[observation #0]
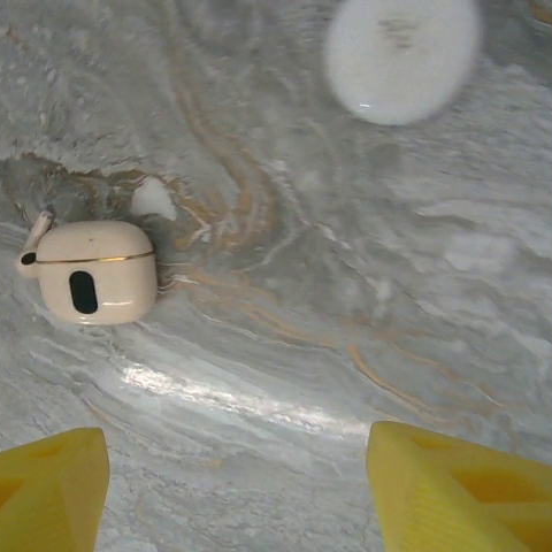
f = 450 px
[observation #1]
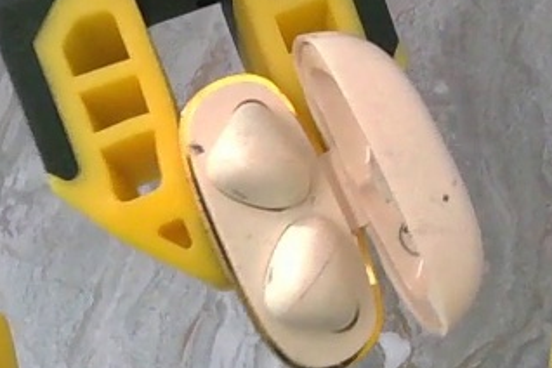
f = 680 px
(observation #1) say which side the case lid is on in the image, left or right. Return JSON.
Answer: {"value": "right"}
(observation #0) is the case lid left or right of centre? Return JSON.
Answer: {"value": "left"}
